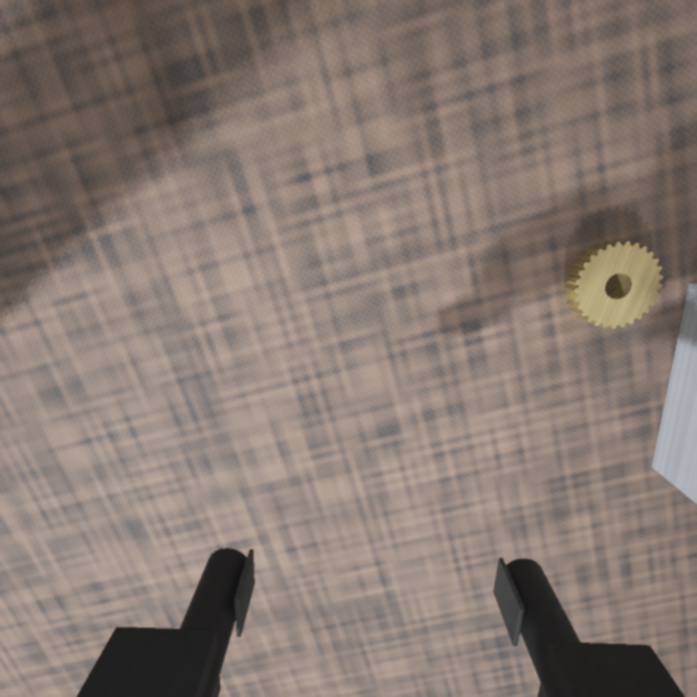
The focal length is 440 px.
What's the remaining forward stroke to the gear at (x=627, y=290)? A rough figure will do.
8 centimetres from the fingertips.
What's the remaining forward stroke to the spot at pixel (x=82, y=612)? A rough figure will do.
8 centimetres from the fingertips.
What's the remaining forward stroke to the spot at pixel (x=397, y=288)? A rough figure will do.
9 centimetres from the fingertips.
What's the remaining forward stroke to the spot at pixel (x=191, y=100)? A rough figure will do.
9 centimetres from the fingertips.
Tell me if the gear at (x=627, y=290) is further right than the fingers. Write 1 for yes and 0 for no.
1
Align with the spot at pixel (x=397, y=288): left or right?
Confirmed: right.
